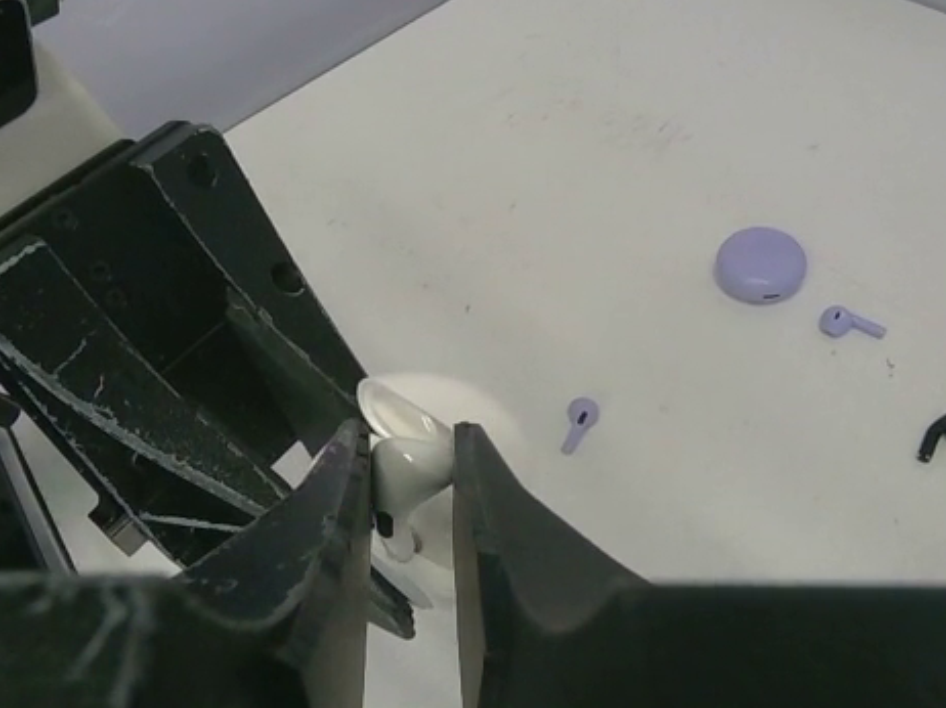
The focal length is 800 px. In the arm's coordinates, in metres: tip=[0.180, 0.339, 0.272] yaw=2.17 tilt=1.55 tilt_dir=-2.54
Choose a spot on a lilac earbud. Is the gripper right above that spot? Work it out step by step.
Lilac earbud: pixel (836, 322)
Going straight down, the gripper lands at: (415, 441)
Offset right in the picture ≈ 0.184 m
Offset up in the picture ≈ 0.200 m
Picture right, in the arm's axes = (cos(yaw), sin(yaw)) = (cos(2.17), sin(2.17)) = (-0.564, 0.826)
Picture up, in the arm's axes = (-sin(yaw), cos(yaw)) = (-0.826, -0.564)
Move = offset right * picture right + offset up * picture up = 0.184 * (-0.564, 0.826) + 0.200 * (-0.826, -0.564) = (-0.269, 0.039) m
New position = tip + move = (0.180, 0.339) + (-0.269, 0.039) = (-0.089, 0.378) m
Distance to move = sqrt((-0.269)^2 + 0.039^2) = 0.272 m
Lined up (within 0.02 m)? 0.272 >= 0.02, so no
